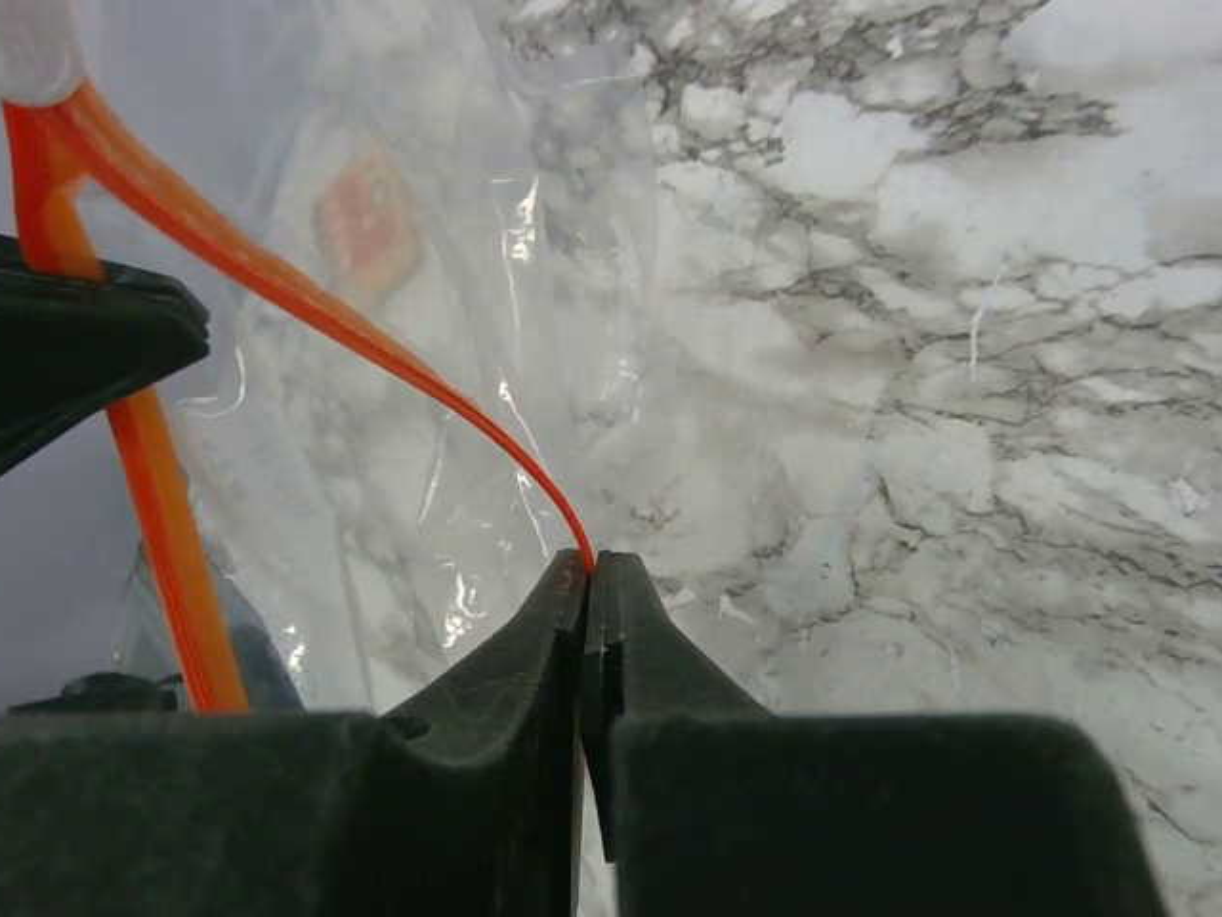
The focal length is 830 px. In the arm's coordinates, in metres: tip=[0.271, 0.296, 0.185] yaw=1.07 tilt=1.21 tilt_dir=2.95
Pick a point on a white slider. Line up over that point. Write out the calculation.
White slider: pixel (2, 42)
Going straight down, the gripper lands at: (930, 604)
Gap right in the image ≈ -0.044 m
Gap up in the image ≈ 0.077 m
Image right, in the arm's axes = (cos(yaw), sin(yaw)) = (cos(1.07), sin(1.07)) = (0.480, 0.877)
Image up, in the arm's axes = (-sin(yaw), cos(yaw)) = (-0.877, 0.480)
Move = gap right · image right + gap up · image up = -0.044 · (0.480, 0.877) + 0.077 · (-0.877, 0.480) = (-0.089, -0.002) m
Goal = tip + move = (0.271, 0.296) + (-0.089, -0.002) = (0.182, 0.294) m
Distance to move = √((-0.089)² + (-0.002)²) = 0.089 m
Lined up already (within 0.02 m)? 0.089 ≥ 0.02, so no
